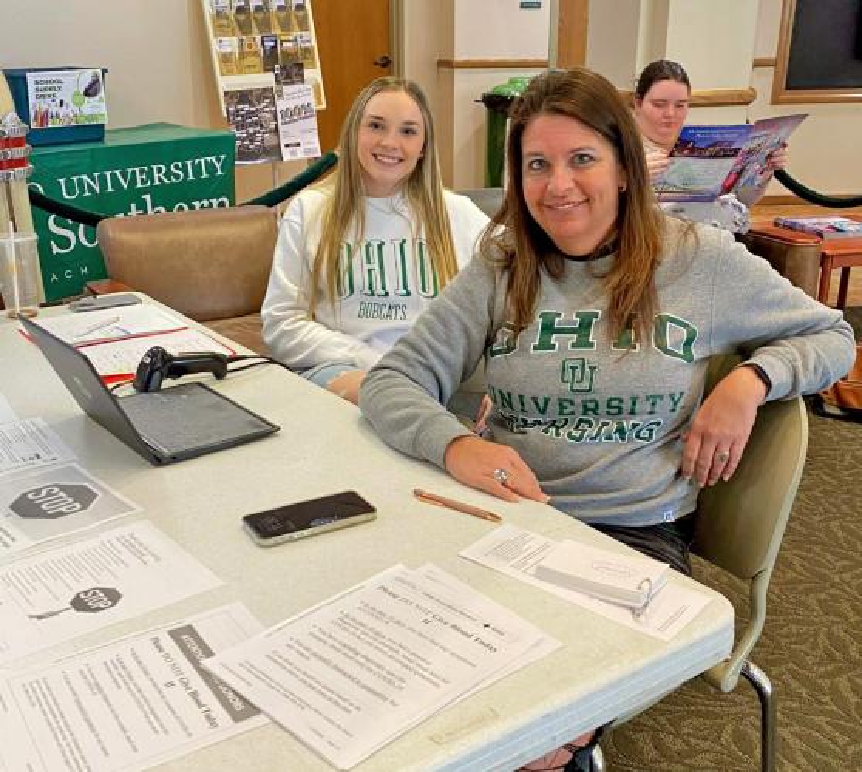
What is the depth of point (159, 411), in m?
1.436
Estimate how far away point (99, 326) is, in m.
1.988
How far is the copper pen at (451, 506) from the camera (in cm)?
120.1
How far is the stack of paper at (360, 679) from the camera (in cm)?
89.1
